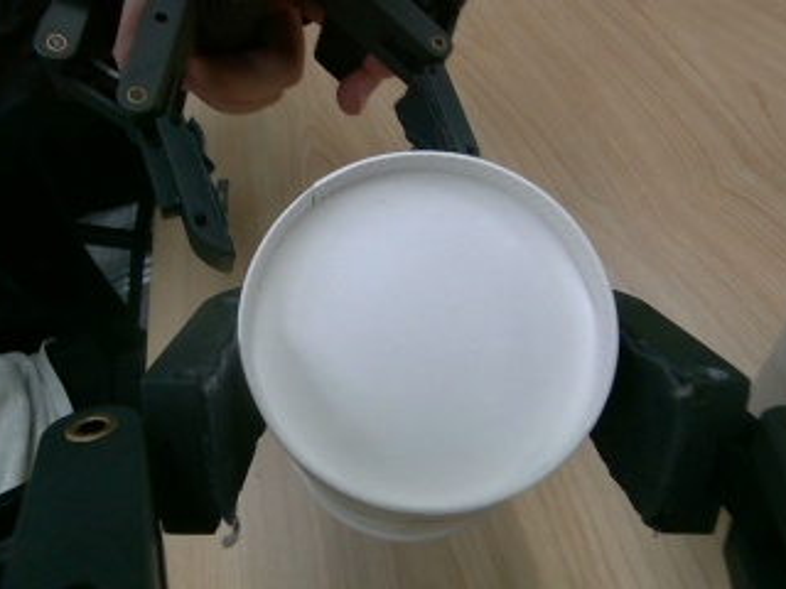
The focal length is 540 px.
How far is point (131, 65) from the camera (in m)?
0.141
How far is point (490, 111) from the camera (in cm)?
31.9
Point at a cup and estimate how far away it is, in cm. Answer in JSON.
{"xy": [426, 332], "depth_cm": 7.8}
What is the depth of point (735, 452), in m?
0.067
